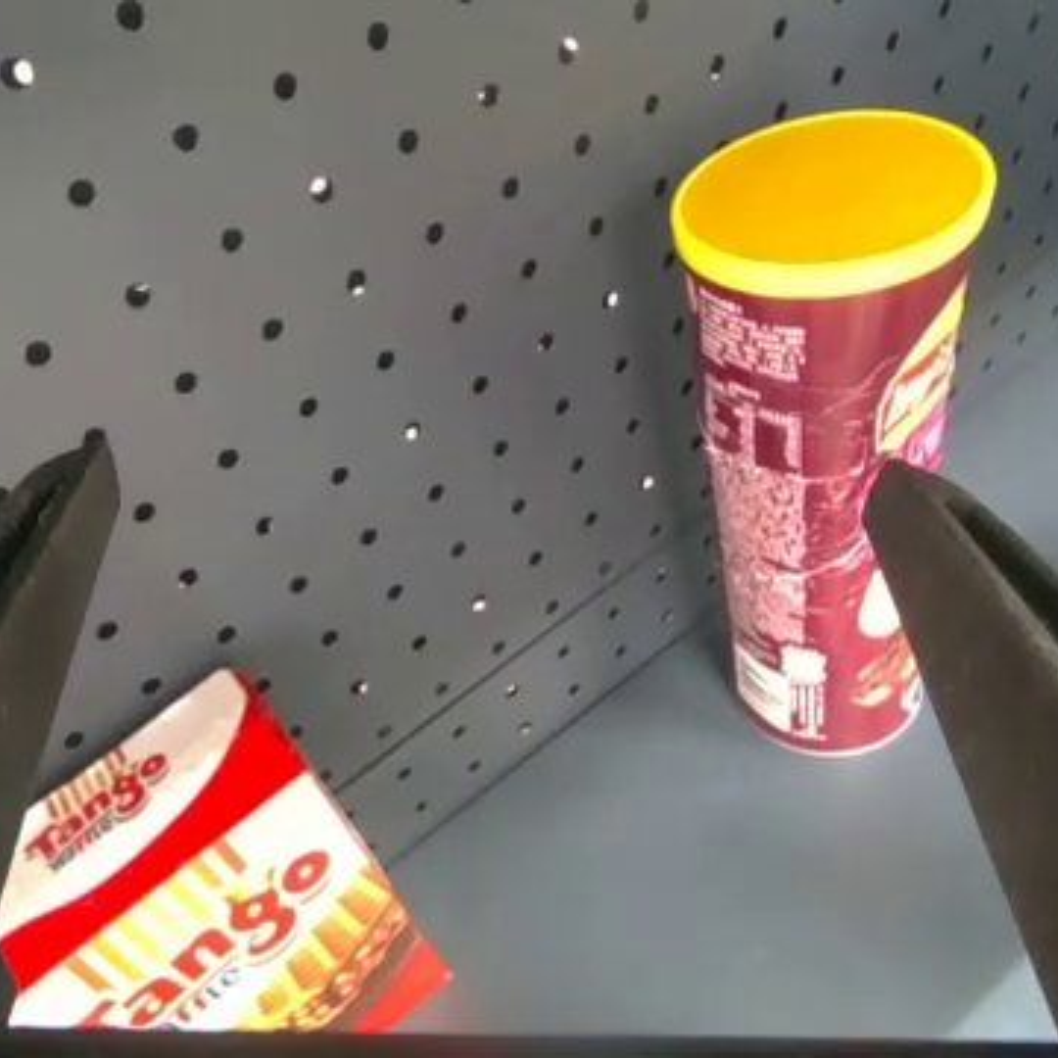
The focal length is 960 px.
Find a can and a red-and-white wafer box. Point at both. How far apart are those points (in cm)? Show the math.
Can: at (830, 216), depth ≈ 26.0 cm
Red-and-white wafer box: at (201, 912), depth ≈ 26.6 cm
Gap in the image plane ≈ 25.9 cm
Depth gap = 26.6 - 26.0 = 0.6 cm
Distance = √(gap in the image plane² + depth gap²) = √(25.9² + 0.6²) = 25.9 cm
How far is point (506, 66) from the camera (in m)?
0.245
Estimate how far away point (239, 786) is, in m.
0.268
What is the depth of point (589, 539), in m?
0.350
